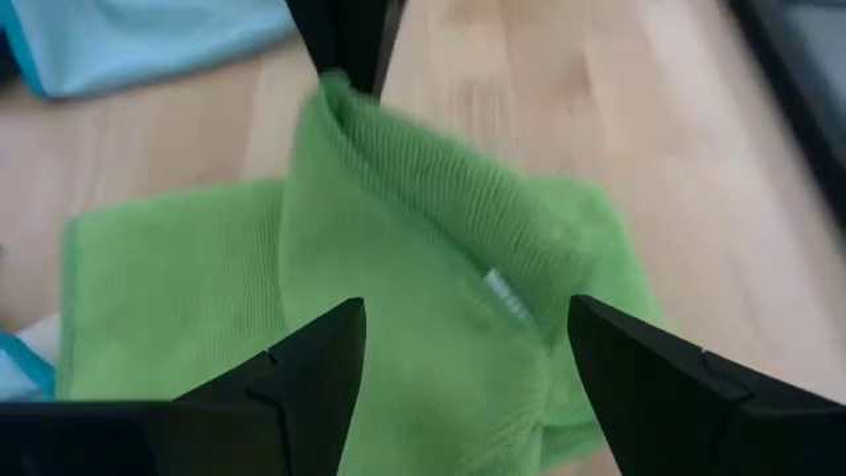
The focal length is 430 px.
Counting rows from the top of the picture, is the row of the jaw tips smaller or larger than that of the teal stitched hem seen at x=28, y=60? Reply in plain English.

The row number is larger for the jaw tips.

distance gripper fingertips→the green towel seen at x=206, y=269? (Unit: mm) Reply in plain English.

Approximately 110 millimetres.

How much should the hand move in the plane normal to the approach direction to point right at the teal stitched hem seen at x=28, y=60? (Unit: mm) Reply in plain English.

Shift 195 millimetres left and 65 millimetres up.

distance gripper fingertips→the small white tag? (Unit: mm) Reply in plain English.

Approximately 29 millimetres.

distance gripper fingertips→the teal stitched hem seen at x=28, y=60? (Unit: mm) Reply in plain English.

Approximately 237 millimetres.

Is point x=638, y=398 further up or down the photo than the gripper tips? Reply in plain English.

Point x=638, y=398 is further down in the photo.

